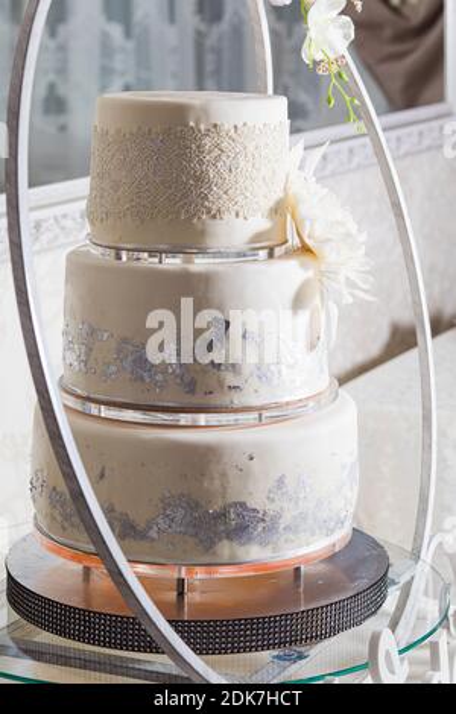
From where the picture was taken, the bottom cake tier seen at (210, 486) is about 186.1 centimetres away.
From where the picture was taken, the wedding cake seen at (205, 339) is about 185.4 centimetres away.
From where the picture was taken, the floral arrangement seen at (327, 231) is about 193.3 centimetres away.
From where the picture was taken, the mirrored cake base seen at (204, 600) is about 191.9 centimetres away.
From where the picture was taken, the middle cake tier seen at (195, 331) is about 185.1 centimetres away.
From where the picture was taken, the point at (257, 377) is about 188.0 centimetres away.
